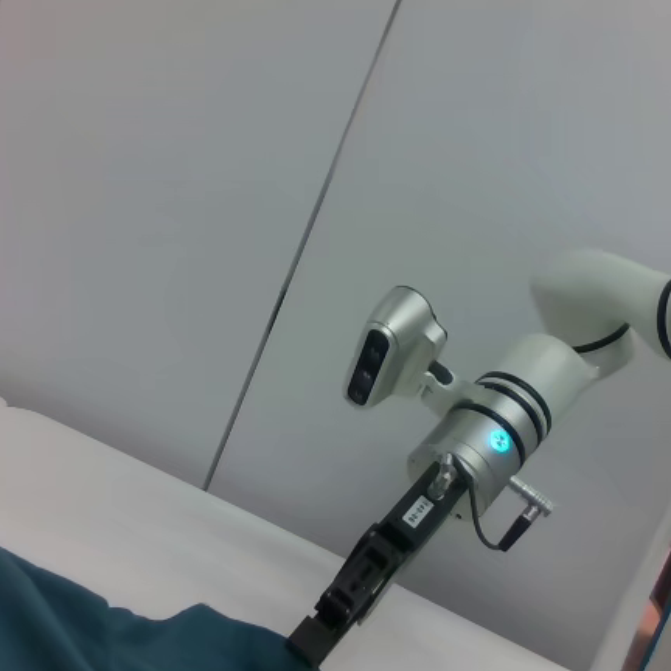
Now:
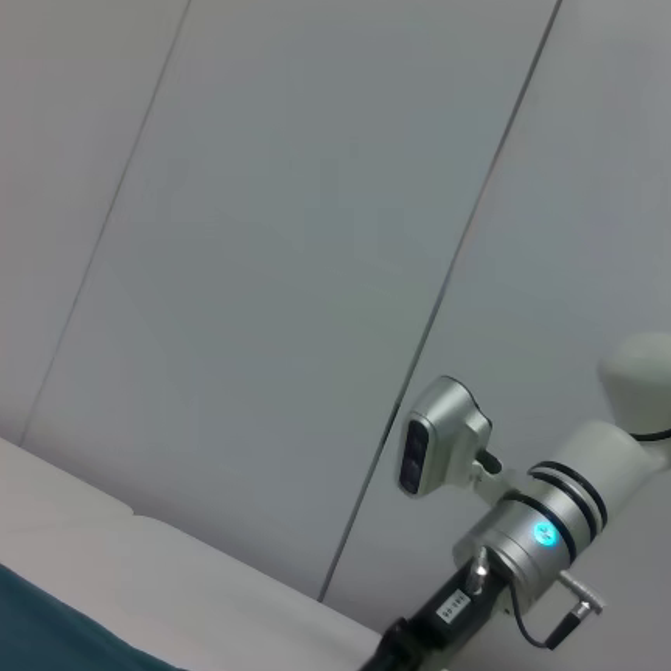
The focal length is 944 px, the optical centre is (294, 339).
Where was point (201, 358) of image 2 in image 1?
[77, 243]
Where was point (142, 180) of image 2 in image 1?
[8, 47]
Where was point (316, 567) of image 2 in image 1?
[198, 458]
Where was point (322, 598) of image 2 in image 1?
[208, 487]
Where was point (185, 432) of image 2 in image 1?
[61, 322]
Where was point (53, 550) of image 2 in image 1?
out of view
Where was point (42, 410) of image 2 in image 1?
out of view
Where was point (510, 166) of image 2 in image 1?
[403, 45]
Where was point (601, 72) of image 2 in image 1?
out of view
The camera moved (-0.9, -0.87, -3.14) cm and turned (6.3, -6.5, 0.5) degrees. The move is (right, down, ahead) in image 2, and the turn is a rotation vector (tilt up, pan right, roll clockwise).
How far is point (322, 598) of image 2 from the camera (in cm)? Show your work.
Same point in image 1: (208, 487)
Lens distortion: small
Corrected for the turn = (208, 487) rotated by (-6.3, 6.5, -0.5) degrees = (316, 595)
Parallax in x = 316 - 322 = -6 px, too small to triangulate
Depth by eye ≈ 94.0 cm
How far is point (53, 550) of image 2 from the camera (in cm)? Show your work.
Same point in image 1: out of view, so can't triangulate
Depth by eye ≈ 77.2 cm
